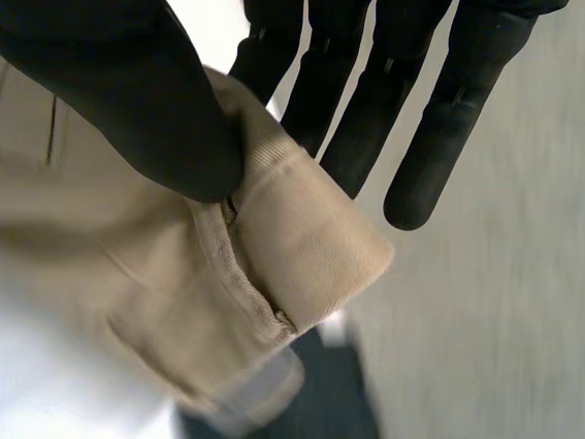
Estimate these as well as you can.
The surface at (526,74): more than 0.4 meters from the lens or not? Yes.
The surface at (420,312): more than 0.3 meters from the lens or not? Yes.
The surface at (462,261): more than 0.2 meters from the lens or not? Yes.
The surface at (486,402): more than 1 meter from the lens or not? No.
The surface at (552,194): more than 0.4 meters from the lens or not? Yes.
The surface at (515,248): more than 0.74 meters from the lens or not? No.
